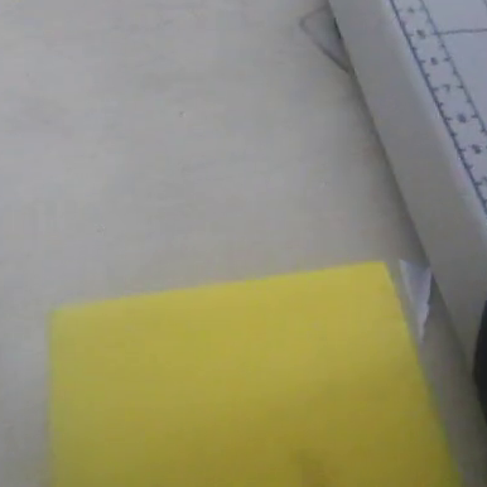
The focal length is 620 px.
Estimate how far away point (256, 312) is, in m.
0.10
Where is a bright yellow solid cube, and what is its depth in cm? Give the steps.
Location: (246, 415)
Endpoints: (51, 391), (430, 391)
Size in pixels = 430 - 51 = 379 px
True size ≈ 5.8 cm
Depth = focal length · true size / size in pixels = 620 · 5.8 / 379 = 9.5 cm
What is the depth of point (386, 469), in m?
0.09
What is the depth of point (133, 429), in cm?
9.2
